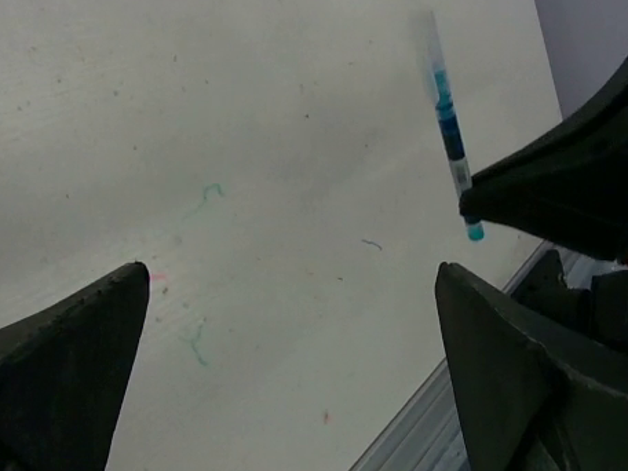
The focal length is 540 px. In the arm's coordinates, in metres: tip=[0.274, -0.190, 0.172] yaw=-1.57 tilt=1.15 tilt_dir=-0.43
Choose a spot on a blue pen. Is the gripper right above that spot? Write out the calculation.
Blue pen: at (455, 138)
Where the gripper would land: (77, 257)
Gap right in the picture ~ 0.133 m
Gap up in the picture ~ 0.062 m
Picture right, in the arm's axes = (cos(yaw), sin(yaw)) = (cos(-1.57), sin(-1.57)) = (0.001, -1.000)
Picture up, in the arm's axes = (-sin(yaw), cos(yaw)) = (1.000, 0.001)
Move = gap right * picture right + gap up * picture up = 0.133 * (0.001, -1.000) + 0.062 * (1.000, 0.001) = (0.062, -0.133) m
New position = tip + move = (0.274, -0.190) + (0.062, -0.133) = (0.336, -0.323) m
Length of the move = sqrt(0.062**2 + (-0.133)**2) = 0.147 m
Lined up (within 0.02 m)? 0.147 >= 0.02, so no
